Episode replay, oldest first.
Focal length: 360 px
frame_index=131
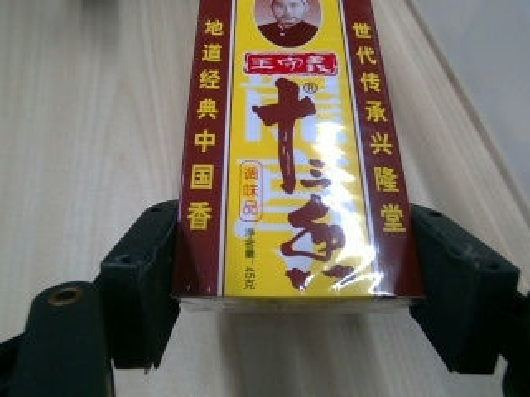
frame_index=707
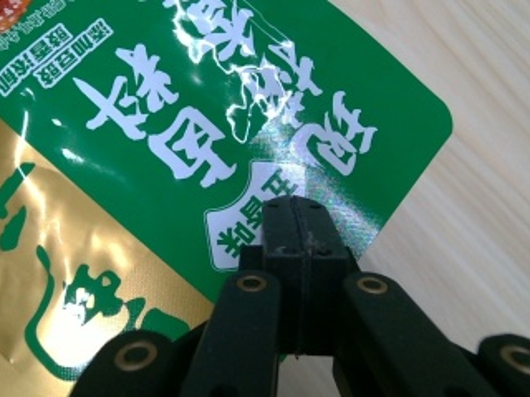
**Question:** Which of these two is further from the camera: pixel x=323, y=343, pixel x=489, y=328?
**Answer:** Pixel x=489, y=328.

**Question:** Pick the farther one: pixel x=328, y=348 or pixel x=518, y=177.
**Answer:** Pixel x=518, y=177.

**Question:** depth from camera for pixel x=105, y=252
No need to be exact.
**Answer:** 120 mm.

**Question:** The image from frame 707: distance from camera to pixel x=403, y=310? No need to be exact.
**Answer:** 65 mm.

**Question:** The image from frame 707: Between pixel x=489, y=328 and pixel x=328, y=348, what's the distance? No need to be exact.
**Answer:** 89 mm.

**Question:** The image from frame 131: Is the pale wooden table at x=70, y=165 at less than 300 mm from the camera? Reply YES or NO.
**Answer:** YES.

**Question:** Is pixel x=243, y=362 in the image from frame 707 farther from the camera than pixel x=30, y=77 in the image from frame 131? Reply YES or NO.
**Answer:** NO.

